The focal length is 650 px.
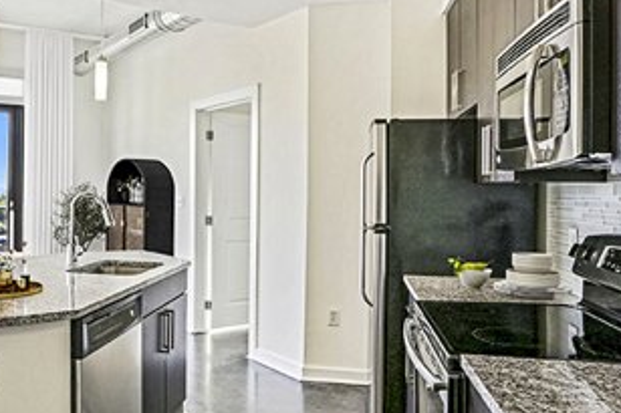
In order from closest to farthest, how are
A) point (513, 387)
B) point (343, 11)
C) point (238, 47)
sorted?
point (513, 387), point (343, 11), point (238, 47)

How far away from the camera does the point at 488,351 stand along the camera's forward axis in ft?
5.97

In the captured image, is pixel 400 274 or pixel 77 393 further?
pixel 400 274

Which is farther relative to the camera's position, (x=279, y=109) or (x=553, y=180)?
(x=279, y=109)

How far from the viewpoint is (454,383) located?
72.0 inches

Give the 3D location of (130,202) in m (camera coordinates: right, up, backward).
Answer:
(-1.80, 0.04, -6.29)

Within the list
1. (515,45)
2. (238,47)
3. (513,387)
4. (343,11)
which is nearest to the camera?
(513,387)

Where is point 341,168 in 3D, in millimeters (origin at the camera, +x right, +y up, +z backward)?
(203, 269, -4598)

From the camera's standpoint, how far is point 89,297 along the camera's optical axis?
7.90ft

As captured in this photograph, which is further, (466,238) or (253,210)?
(253,210)

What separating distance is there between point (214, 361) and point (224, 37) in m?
2.71

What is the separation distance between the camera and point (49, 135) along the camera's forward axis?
7.25 m

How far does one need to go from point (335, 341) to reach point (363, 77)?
6.04 ft

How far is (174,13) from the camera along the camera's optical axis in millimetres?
4796

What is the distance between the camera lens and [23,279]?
249 centimetres

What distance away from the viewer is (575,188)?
9.65 ft

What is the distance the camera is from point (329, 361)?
4606mm

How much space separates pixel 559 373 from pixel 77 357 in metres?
1.51

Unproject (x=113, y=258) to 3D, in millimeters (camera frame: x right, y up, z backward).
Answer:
(-1163, -310, -3726)

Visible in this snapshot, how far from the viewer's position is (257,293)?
5130 mm

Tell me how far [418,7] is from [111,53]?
360 cm

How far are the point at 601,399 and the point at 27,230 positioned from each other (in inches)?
273

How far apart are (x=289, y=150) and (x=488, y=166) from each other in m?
2.16
